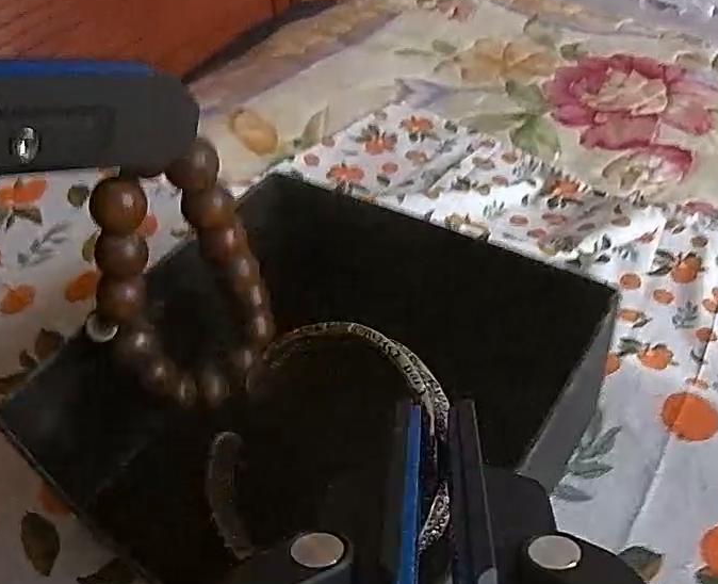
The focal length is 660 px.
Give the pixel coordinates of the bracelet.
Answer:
(182,288)

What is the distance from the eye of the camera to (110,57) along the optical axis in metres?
0.932

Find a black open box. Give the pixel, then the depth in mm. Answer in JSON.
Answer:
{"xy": [544, 330], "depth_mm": 179}

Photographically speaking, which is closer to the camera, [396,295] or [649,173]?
[396,295]

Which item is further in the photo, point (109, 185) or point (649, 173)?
point (649, 173)

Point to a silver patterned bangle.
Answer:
(363, 352)

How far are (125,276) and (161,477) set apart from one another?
3.66 inches

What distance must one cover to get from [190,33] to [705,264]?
2.934 ft

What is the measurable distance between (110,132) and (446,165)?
2.311 feet

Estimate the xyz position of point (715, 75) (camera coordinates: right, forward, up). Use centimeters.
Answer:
(56.3, 89.5, 34.5)

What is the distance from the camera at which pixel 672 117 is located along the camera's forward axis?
2.711 ft

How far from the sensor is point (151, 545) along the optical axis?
0.187 m

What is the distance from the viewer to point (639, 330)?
56.0cm

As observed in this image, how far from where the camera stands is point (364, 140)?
2.774 feet

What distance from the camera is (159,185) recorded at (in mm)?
339

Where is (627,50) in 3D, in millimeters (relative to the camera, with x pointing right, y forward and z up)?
(449, 990, 408)

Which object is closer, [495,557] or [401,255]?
[495,557]

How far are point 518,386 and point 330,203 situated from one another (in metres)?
0.083

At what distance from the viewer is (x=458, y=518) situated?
0.294 feet

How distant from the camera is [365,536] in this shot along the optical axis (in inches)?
3.48
